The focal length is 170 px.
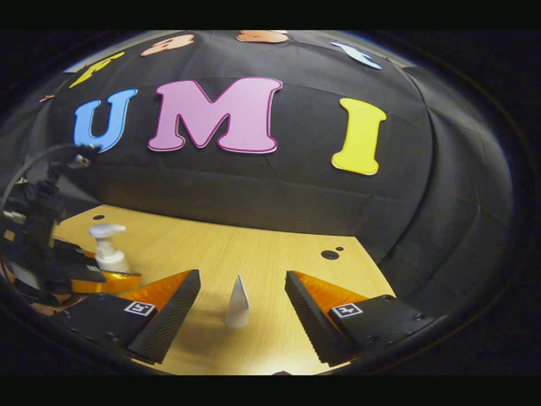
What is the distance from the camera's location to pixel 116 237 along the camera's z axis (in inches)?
14.42

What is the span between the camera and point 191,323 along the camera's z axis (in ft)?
0.61

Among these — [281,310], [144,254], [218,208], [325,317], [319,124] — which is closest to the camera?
[325,317]

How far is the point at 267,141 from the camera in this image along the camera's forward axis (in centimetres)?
45.1

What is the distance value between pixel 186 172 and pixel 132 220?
0.31 m

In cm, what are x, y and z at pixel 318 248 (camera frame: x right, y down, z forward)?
(15.7, 15.9, 51.4)

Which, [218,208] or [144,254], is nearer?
[144,254]

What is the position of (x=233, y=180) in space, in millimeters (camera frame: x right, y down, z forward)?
(-111, -79, 506)

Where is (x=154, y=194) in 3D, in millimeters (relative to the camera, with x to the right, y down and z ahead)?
(-416, -43, 512)

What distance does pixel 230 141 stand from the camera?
44.4 centimetres

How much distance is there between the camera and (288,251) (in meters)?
0.47

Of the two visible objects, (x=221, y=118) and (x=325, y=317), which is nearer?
(x=325, y=317)

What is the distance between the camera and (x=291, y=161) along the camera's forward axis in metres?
0.48

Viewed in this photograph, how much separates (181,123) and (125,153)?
263 mm

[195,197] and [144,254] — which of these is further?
[195,197]

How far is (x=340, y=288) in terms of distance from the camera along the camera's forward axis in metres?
0.11

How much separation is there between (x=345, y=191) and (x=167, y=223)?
622 mm

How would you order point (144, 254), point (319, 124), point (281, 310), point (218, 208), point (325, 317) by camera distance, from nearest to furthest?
point (325, 317) → point (281, 310) → point (144, 254) → point (319, 124) → point (218, 208)

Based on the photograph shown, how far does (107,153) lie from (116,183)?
0.535 feet

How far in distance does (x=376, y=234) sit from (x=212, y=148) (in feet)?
2.44

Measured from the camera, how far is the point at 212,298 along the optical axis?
0.26 metres

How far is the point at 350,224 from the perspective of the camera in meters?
0.60

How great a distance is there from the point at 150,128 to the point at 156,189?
0.26 m
